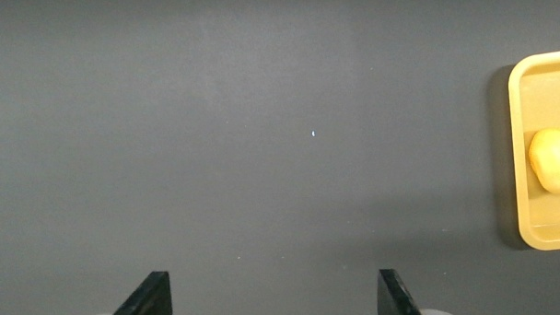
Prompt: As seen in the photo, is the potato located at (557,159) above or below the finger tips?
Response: The potato located at (557,159) appears above the finger tips in the photo.

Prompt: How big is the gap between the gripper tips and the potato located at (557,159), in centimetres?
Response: 42.7 centimetres, roughly.

